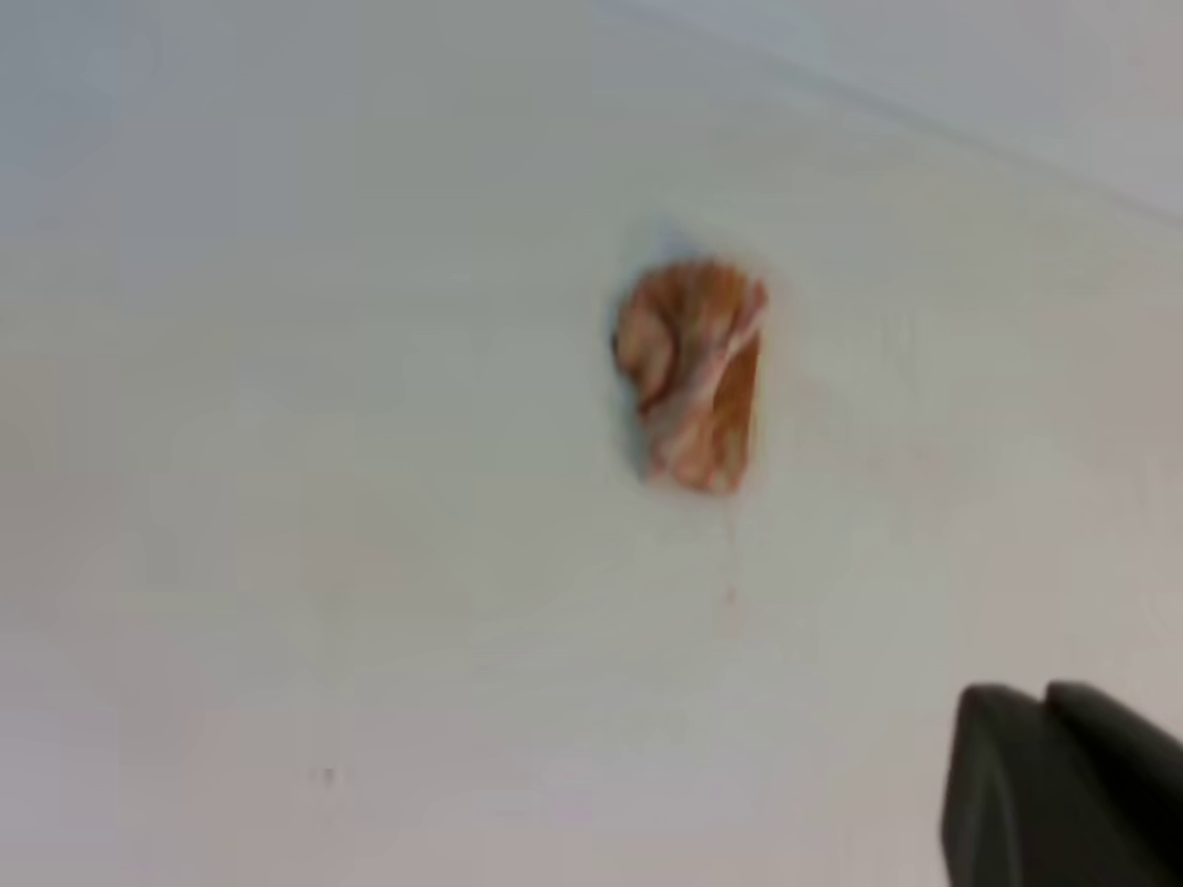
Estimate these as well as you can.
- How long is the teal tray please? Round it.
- Not in this picture.
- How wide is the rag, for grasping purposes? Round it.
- Around 6 cm.
